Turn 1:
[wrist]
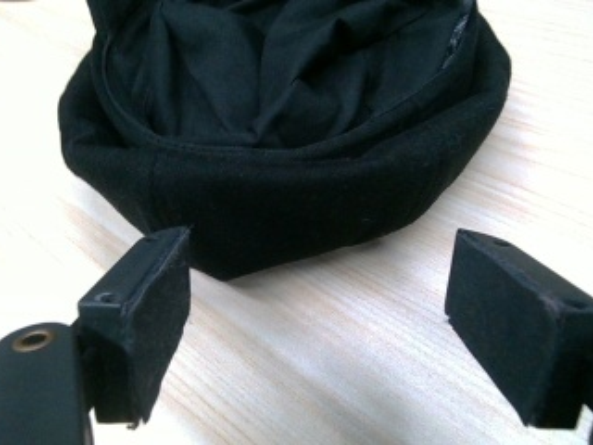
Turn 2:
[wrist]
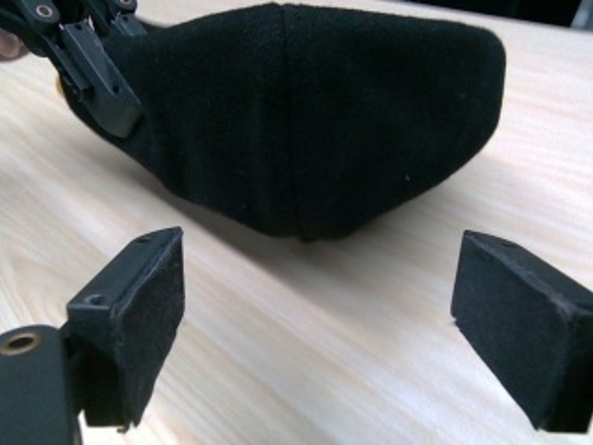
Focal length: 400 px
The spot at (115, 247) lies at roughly 0.242 m from the camera.
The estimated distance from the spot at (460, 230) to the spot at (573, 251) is 0.057 m.
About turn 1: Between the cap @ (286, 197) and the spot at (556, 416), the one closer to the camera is the spot at (556, 416).
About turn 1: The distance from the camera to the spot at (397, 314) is 0.148 m.
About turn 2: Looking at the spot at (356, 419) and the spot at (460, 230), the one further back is the spot at (460, 230).
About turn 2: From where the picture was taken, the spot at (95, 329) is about 0.063 m away.
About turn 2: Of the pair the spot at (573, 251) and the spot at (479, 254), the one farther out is the spot at (573, 251).
